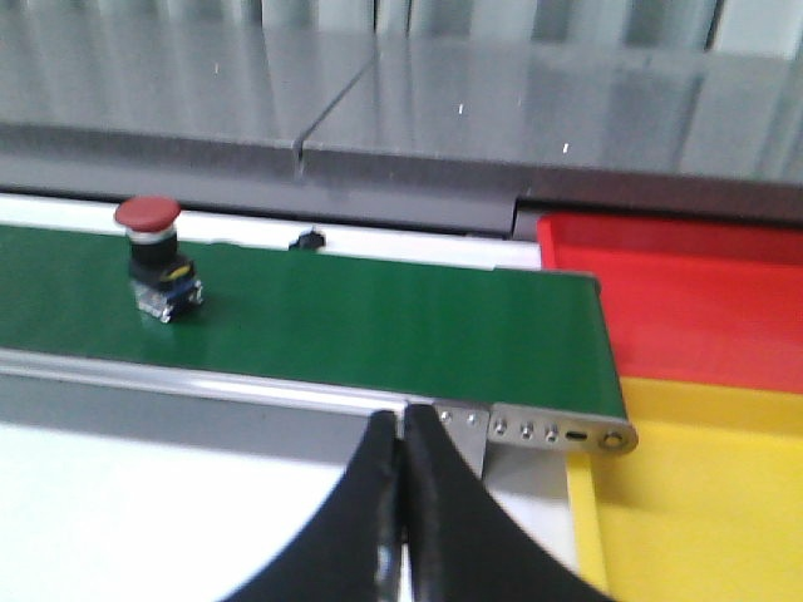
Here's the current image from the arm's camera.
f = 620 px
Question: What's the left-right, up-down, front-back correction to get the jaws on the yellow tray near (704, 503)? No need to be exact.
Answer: 18 centimeters to the right / 19 centimeters down / 21 centimeters forward.

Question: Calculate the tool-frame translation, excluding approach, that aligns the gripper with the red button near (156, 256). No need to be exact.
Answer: 16 centimeters to the left / 5 centimeters down.

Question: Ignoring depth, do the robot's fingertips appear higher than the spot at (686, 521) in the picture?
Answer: Yes.

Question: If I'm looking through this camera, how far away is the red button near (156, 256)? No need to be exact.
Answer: 40 centimeters.

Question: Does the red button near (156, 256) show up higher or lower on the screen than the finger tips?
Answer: Higher.

